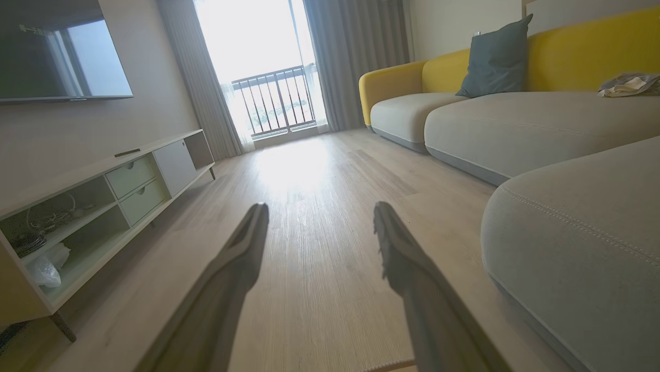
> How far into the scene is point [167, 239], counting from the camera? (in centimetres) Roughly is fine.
about 146cm
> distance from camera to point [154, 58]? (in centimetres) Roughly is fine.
about 248cm
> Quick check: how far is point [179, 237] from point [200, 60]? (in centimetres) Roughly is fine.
about 237cm
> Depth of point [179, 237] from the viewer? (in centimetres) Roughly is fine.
about 146cm
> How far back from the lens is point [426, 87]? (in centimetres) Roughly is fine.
about 252cm
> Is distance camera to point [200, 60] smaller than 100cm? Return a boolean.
false
